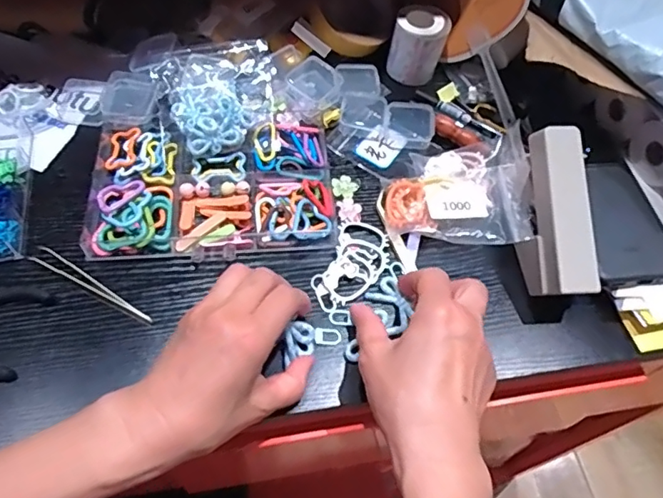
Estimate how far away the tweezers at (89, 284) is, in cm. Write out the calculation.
Edge pixels: (30, 256), (152, 323)
Actual size across the view: about 11.0 cm
Size in pixels = sqrt((152 - 30)^2 + (323 - 256)^2) = 139 px
Focal length: about 530 px
Depth = focal length * actual size / size in pixels = 530 * 11.0 / 139 = 41.9 cm
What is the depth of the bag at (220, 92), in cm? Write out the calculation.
Edge pixels: (168, 116), (275, 69)
Actual size across the view: about 11.3 cm
Size in pixels = sqrt((275 - 168)^2 + (116 - 69)^2) = 117 px
Depth = focal length * actual size / size in pixels = 530 * 11.3 / 117 = 51.2 cm
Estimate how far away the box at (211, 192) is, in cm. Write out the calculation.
Edge pixels: (87, 197), (332, 185)
Actual size across the view: about 22.0 cm
Size in pixels = sqrt((332 - 87)^2 + (197 - 185)^2) = 245 px
Depth = focal length * actual size / size in pixels = 530 * 22.0 / 245 = 47.6 cm
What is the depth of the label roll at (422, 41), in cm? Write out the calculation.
Edge pixels: (430, 6), (401, 84)
Actual size across the view: about 8.9 cm
Size in pixels = sqrt((430 - 401)^2 + (84 - 6)^2) = 83 px
Depth = focal length * actual size / size in pixels = 530 * 8.9 / 83 = 56.8 cm
